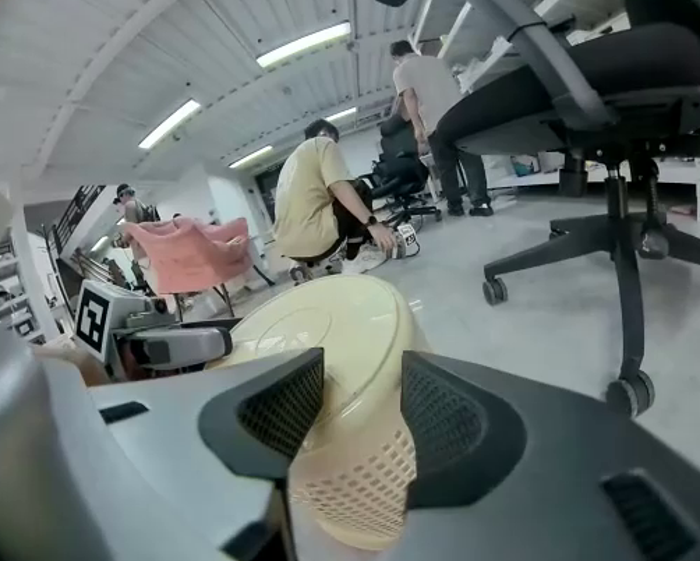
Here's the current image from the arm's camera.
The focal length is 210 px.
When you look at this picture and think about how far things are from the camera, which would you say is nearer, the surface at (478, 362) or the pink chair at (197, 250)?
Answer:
surface at (478, 362)
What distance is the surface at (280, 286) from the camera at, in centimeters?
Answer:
161.2
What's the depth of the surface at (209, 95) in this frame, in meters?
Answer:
2.203
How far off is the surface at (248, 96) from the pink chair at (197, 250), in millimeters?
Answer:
3509
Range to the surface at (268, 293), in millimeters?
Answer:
1554
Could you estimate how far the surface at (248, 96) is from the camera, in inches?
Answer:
105.2
